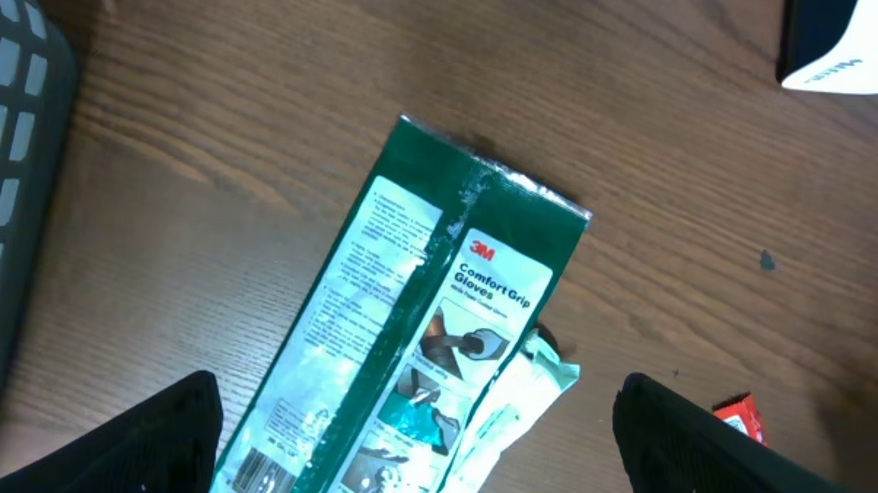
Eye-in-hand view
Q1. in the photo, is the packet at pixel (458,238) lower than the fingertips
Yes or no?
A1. No

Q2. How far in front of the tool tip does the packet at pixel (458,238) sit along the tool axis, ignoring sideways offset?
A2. Approx. 19.6 centimetres

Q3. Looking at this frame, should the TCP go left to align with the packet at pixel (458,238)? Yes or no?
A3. No

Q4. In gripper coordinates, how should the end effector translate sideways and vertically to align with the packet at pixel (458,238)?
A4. Right 2.8 centimetres, then down 6.3 centimetres

